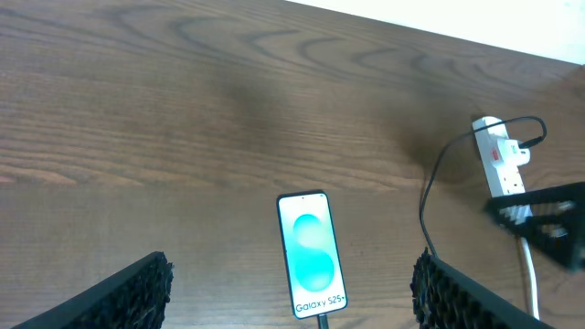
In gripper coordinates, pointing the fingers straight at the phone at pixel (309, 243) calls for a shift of 2.0 cm to the right and 20.1 cm down.
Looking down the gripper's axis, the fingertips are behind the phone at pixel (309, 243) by 24.4 cm.
